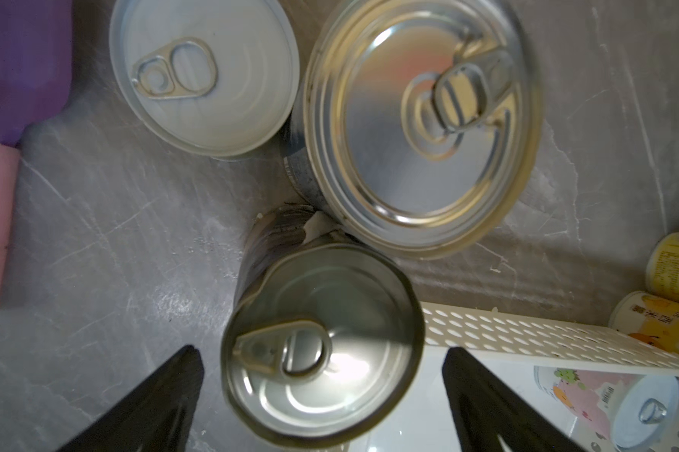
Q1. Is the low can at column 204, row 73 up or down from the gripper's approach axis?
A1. For pointing at the low can at column 204, row 73, the required vertical shift in the gripper's own frame is up.

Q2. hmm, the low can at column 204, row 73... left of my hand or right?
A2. The low can at column 204, row 73? left.

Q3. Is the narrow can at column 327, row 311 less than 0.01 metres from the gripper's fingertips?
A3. No

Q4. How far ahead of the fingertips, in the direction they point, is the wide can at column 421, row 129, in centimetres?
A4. 2.7 centimetres from the fingertips.

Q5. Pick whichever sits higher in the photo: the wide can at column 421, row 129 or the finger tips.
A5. The wide can at column 421, row 129 is higher in the photo.

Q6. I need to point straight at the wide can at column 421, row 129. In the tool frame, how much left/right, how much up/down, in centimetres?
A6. Move 3.5 centimetres to the right and 7.3 centimetres up.

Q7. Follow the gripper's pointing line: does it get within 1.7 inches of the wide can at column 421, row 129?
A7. No

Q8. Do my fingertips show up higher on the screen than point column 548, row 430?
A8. Yes.

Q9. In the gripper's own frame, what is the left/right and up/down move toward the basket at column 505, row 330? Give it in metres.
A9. The alignment correction needed for the basket at column 505, row 330 in the gripper's own frame is 0.137 metres to the right and 0.067 metres down.

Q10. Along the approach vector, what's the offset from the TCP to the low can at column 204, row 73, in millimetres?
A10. Approximately 63 millimetres.

